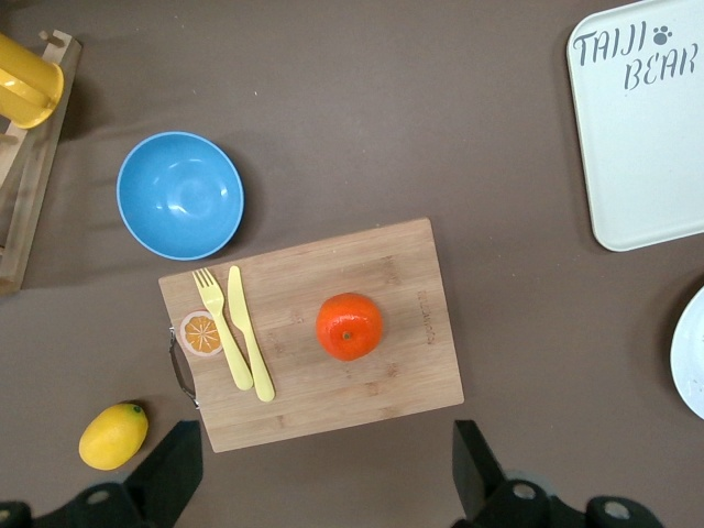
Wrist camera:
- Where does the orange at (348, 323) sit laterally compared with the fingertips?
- 0.2 centimetres right
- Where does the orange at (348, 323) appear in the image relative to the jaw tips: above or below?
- above
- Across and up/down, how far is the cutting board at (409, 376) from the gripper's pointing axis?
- 7.7 centimetres right / 10.3 centimetres down
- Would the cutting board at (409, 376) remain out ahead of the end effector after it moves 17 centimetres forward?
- yes
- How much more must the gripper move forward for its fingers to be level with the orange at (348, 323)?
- 29.0 centimetres
